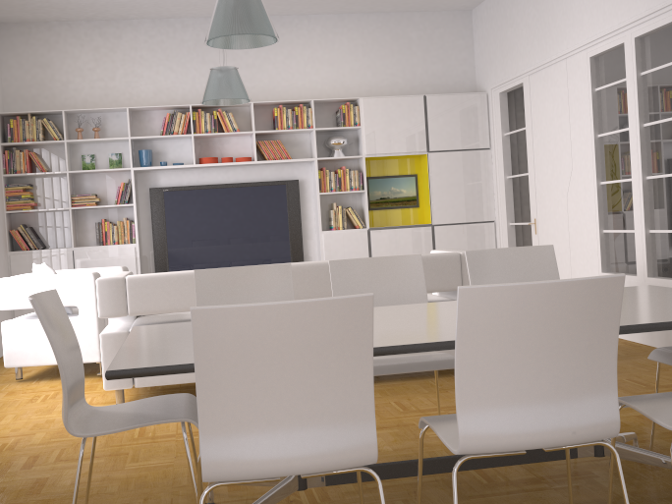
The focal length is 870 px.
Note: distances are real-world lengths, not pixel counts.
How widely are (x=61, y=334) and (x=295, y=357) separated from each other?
52.6 inches

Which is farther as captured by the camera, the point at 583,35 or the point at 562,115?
the point at 562,115

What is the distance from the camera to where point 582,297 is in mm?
2345

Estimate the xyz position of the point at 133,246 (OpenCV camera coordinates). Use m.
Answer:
(-2.18, -0.06, 9.35)

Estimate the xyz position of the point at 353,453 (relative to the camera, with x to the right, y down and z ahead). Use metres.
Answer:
(0.05, 0.54, 2.33)

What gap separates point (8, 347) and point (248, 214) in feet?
11.5

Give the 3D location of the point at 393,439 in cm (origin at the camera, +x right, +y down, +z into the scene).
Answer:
(29, 95, 441)

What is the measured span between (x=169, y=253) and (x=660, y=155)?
5325mm

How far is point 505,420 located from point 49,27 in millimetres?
8497

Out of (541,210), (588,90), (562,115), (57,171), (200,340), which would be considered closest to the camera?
(200,340)

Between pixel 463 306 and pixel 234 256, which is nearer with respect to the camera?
pixel 463 306

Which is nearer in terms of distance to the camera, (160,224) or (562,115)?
(562,115)

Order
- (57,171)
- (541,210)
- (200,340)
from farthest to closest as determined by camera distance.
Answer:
(57,171) > (541,210) > (200,340)

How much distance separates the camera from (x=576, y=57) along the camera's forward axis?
25.2ft

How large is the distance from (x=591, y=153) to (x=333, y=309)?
5.80 m

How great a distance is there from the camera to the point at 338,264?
4.32 metres

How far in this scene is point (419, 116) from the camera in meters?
9.81

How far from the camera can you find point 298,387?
7.49 feet

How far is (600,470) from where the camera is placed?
369cm

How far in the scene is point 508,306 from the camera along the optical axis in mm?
2316

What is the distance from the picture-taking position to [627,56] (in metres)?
6.80

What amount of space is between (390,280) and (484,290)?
205 cm

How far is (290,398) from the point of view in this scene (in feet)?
7.50
